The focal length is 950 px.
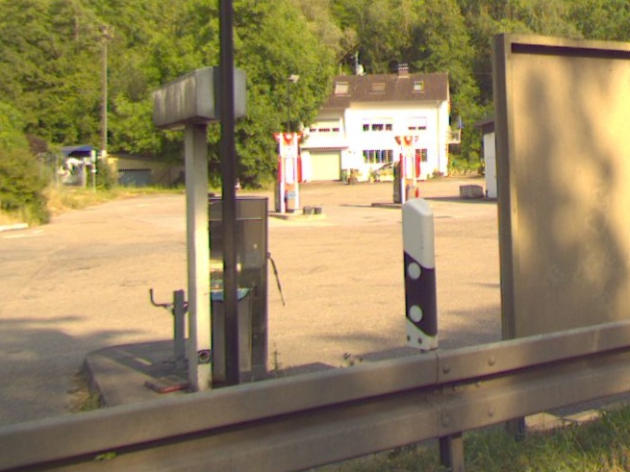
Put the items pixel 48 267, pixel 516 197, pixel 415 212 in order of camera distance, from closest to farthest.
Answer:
pixel 415 212
pixel 516 197
pixel 48 267

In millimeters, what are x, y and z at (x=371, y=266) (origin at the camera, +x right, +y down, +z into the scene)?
(1080, 540, 17652)

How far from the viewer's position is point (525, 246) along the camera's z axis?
520 cm

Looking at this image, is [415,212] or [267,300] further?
[267,300]

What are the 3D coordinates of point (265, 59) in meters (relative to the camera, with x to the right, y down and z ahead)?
(-3.22, -11.64, 66.26)

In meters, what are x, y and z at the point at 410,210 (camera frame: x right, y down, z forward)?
(0.36, -0.09, 3.61)

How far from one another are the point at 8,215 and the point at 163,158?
32.4 meters

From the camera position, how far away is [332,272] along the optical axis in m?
17.0

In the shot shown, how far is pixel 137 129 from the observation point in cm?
6774

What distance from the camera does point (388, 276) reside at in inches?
635

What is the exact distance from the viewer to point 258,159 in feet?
226

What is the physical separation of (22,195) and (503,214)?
3494 centimetres

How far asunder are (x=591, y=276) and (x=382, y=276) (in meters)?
3.48

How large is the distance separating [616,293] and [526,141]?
8.01m

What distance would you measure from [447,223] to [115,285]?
1308cm

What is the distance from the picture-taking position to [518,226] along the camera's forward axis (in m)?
5.07

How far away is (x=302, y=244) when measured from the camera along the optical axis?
22.7 metres

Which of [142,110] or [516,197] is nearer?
[516,197]

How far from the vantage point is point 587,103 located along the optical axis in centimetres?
543

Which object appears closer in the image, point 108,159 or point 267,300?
point 267,300

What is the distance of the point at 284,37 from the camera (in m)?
67.3

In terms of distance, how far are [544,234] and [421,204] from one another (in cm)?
189

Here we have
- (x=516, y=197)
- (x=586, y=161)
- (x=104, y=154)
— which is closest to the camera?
(x=516, y=197)
